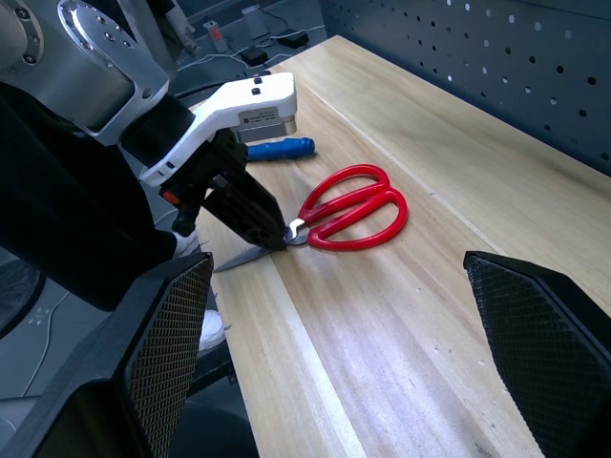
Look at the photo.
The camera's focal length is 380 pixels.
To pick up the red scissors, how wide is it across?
around 3.7 inches
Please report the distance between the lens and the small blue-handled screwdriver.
around 15.3 inches
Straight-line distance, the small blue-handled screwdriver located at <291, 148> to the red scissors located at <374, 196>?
around 4.4 inches
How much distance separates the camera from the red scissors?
around 12.7 inches
